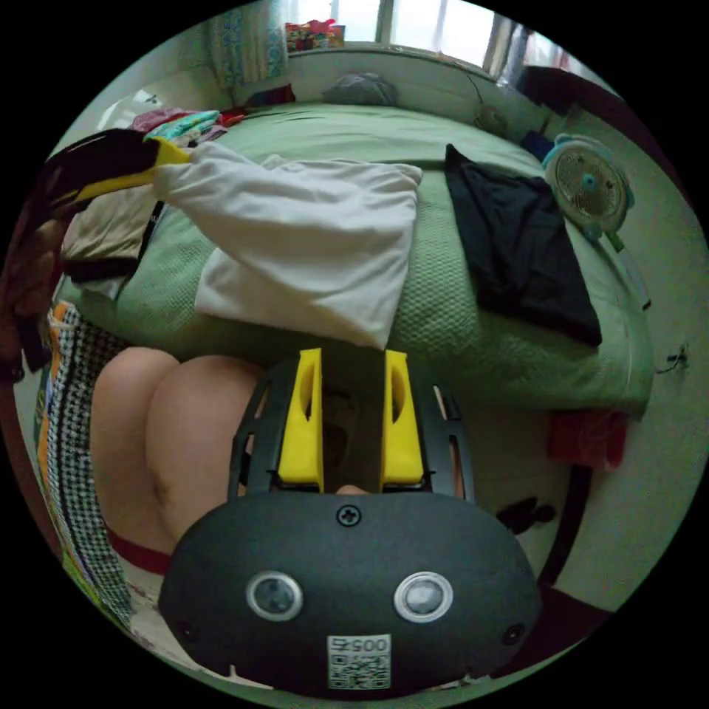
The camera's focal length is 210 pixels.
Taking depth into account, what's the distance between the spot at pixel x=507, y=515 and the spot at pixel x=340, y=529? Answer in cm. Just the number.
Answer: 97.3
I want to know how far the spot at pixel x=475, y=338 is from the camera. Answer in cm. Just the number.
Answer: 21.3
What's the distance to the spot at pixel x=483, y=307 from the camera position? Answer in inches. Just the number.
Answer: 8.1
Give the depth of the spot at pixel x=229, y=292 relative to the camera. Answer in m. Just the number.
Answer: 0.218
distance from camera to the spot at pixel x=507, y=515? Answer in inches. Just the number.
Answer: 20.8
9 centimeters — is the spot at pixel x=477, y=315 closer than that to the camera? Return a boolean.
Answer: False
